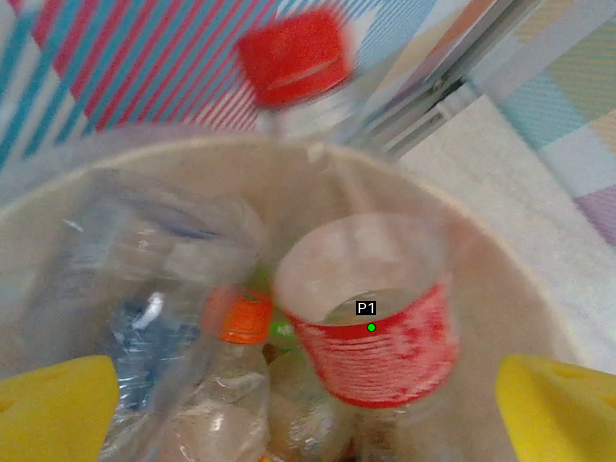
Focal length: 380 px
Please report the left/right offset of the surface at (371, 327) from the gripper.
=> Should be 2.1 centimeters right.
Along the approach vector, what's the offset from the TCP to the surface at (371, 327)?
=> About 2.7 centimeters, forward only.
